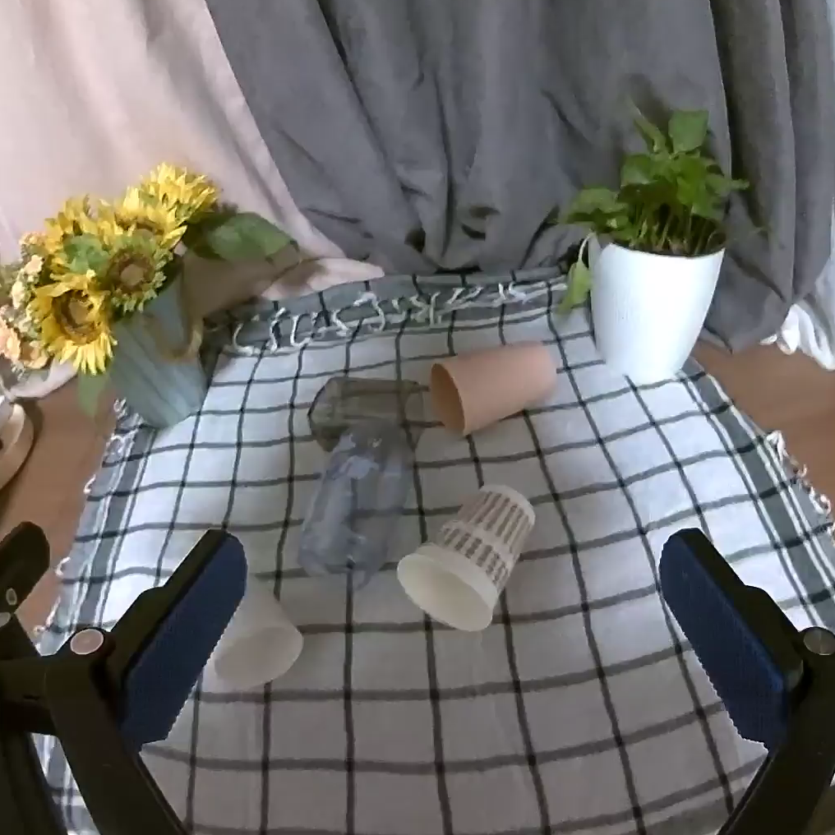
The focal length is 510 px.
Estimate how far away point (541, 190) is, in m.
0.54
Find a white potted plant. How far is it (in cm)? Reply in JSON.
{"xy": [657, 237], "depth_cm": 46.4}
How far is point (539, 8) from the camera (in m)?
0.43
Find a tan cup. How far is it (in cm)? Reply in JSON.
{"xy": [478, 389], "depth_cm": 44.5}
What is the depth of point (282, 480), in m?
0.46
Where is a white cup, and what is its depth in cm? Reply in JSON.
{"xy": [455, 578], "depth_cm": 29.8}
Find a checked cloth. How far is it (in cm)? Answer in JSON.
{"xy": [414, 752], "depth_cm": 26.5}
